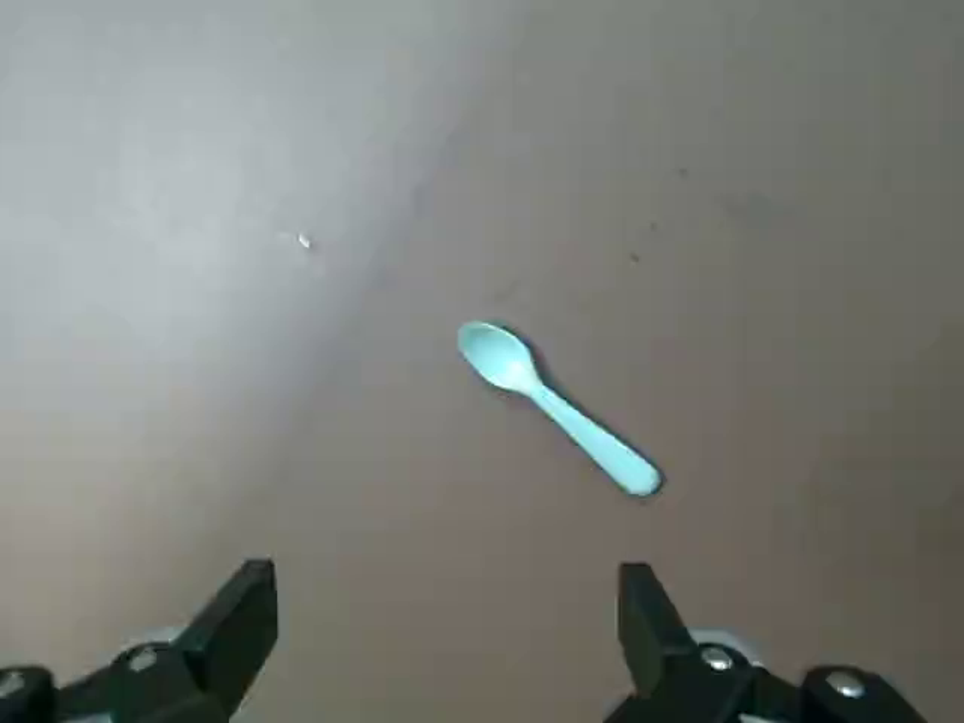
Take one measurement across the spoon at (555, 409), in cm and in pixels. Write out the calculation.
Real span ~ 16.4 cm
Edge pixels: (465, 323), (645, 495)
Apparent span = sqrt((645 - 465)**2 + (495 - 323)**2) = 249 px
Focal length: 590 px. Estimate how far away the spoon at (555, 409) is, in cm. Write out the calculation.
Distance = focal length * real span / apparent span = 590 * 16.4 / 249 = 38.9 cm
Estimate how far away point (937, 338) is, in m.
0.335
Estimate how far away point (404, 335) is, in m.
0.397
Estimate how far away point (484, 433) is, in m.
0.400
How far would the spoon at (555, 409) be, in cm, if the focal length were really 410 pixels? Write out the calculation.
Distance = focal length * real span / apparent span = 410 * 16.4 / 249 = 27.0 cm
